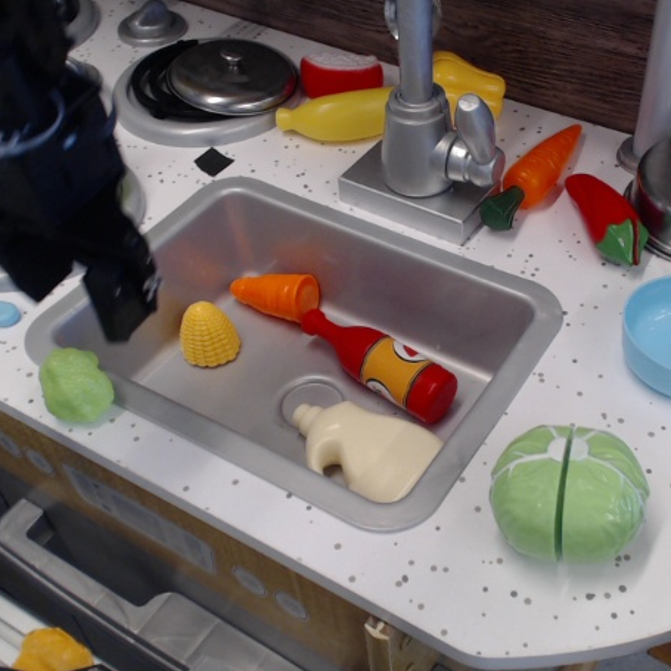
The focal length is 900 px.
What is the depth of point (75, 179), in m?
0.360
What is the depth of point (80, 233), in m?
0.360
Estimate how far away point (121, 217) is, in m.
0.366
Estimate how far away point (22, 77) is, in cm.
31.4
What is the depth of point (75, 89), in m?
0.348
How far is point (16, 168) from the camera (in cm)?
33.4
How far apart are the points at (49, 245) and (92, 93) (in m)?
0.075
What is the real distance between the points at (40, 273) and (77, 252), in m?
0.058
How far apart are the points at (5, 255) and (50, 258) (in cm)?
2.8
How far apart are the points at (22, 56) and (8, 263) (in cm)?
11.9
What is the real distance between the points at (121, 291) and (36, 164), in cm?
6.2
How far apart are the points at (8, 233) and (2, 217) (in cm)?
0.9
